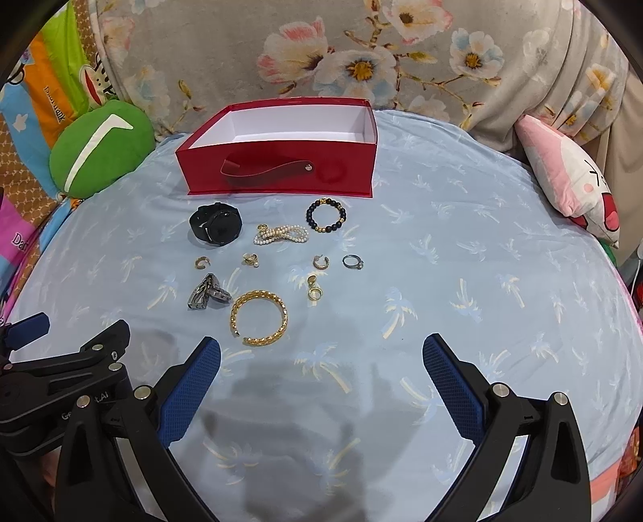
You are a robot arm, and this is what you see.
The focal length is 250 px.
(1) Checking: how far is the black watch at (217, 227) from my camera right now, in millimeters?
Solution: 285
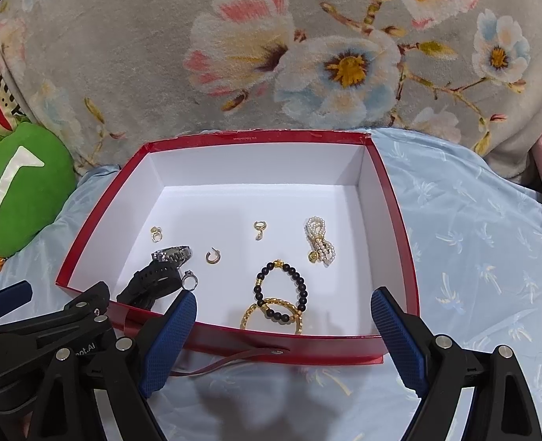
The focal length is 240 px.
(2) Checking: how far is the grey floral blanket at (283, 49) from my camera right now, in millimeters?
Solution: 303
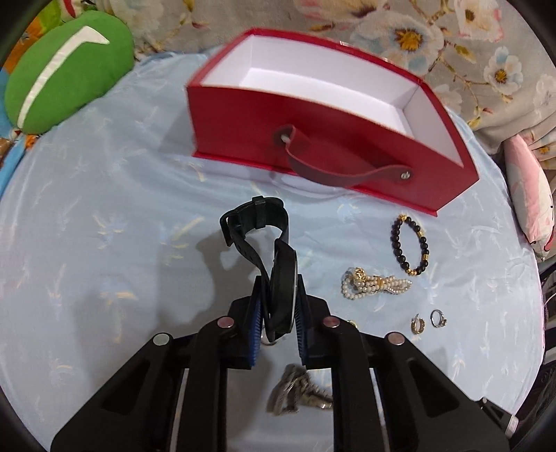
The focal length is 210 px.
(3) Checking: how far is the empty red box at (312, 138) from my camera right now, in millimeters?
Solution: 178
